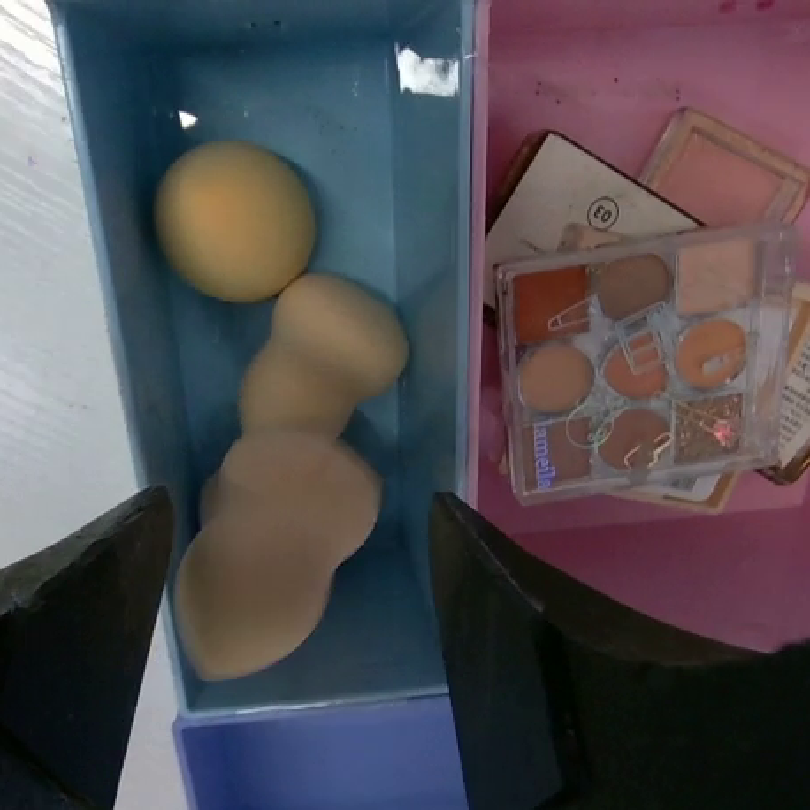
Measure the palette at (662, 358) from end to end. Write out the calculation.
True span ≈ 7.3 cm
Endpoints: (503, 383), (788, 340)
Span in pixels = √((788 - 503)² + (383 - 340)²) = 288 px
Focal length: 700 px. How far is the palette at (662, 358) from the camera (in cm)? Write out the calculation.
Distance = focal length × true span / span in pixels = 700 × 7.3 / 288 = 17.7 cm
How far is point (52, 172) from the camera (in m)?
0.191
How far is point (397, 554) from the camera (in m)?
0.234
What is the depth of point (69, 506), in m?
0.232
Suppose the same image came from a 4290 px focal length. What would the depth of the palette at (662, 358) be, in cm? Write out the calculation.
Distance = focal length × true span / span in pixels = 4290 × 7.3 / 288 = 108.7 cm
